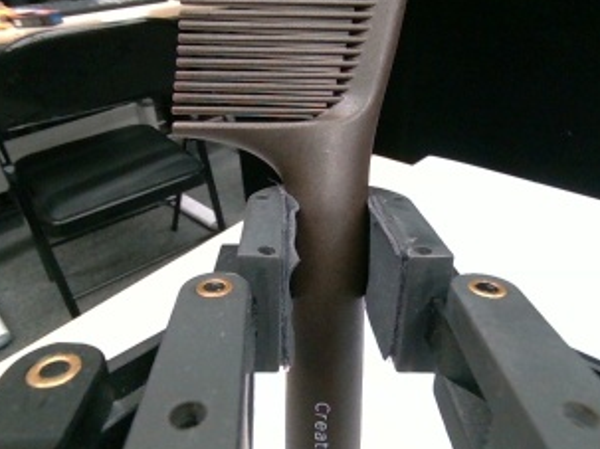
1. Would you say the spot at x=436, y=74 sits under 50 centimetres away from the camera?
no
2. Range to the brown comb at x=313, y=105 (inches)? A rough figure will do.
The depth of the brown comb at x=313, y=105 is 4 inches.
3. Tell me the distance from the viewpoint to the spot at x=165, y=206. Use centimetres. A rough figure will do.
The camera is separated from the spot at x=165, y=206 by 173 centimetres.
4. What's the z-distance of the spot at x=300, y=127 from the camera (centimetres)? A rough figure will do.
The spot at x=300, y=127 appears at a camera distance of 10 centimetres.
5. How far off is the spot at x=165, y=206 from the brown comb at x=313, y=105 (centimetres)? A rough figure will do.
Measured point to point, the brown comb at x=313, y=105 and the spot at x=165, y=206 are 172 centimetres apart.
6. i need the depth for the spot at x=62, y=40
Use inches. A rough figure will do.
The spot at x=62, y=40 is at a depth of 30 inches.
